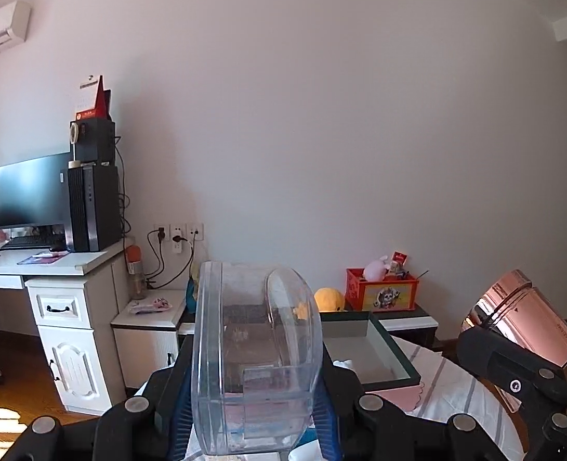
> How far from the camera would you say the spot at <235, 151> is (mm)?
Estimated at 1529 mm.
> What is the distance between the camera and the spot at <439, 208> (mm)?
The depth is 1687 mm.
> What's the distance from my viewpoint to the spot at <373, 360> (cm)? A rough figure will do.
Somewhere near 52 cm.
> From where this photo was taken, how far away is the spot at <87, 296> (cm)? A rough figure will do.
I'd estimate 101 cm.
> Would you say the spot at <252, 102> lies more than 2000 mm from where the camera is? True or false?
false
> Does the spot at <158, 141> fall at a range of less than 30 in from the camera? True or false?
false
